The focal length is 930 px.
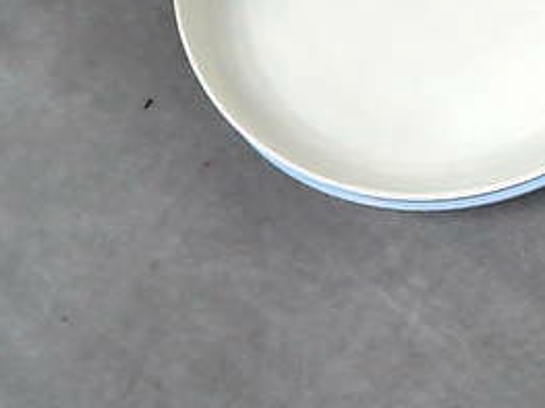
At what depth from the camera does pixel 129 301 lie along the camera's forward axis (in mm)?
379

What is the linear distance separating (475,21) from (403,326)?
12.2 cm

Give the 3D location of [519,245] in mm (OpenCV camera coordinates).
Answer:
(89, 15, 333)

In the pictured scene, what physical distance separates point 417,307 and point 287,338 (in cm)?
5.1

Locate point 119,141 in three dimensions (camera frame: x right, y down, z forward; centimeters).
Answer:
(-6.6, -2.7, 40.8)

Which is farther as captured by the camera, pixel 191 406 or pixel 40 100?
pixel 40 100

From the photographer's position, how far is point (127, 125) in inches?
16.13

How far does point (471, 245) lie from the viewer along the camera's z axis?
33.9 centimetres

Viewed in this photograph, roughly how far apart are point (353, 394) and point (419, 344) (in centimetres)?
3.0

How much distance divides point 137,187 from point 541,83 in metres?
0.169

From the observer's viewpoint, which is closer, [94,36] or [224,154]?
[224,154]

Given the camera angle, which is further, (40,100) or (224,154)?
(40,100)

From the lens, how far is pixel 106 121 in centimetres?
41.4

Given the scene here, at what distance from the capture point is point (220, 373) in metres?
0.355

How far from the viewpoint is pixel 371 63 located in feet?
1.218

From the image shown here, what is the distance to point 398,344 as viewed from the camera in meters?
0.335

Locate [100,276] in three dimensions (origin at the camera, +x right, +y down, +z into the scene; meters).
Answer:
(-0.071, 0.030, 0.387)

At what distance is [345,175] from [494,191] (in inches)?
2.23

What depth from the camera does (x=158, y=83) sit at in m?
0.412

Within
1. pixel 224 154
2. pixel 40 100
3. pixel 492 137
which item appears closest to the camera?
pixel 492 137

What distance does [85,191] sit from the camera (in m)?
0.404

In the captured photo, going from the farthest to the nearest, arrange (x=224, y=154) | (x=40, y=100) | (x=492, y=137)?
(x=40, y=100)
(x=224, y=154)
(x=492, y=137)

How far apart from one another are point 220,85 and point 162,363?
4.37 inches
